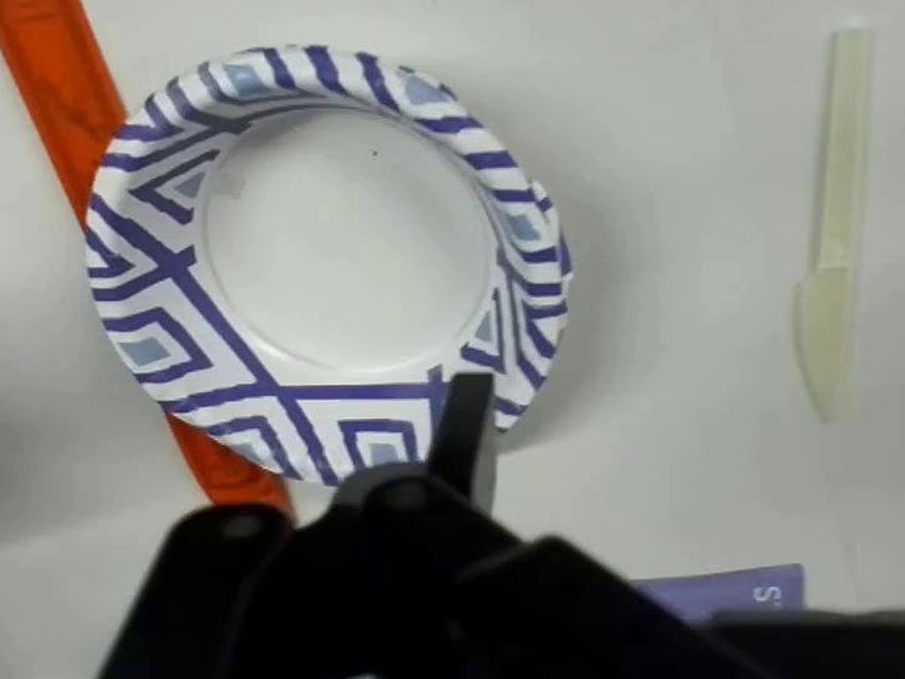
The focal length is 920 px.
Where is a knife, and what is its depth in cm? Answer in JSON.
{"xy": [839, 227], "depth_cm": 32.1}
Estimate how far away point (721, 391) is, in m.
0.35
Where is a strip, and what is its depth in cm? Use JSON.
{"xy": [48, 64], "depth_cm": 29.2}
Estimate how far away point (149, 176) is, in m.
0.28
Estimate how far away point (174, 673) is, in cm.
8.5
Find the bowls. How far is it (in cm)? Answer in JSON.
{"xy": [347, 239], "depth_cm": 32.0}
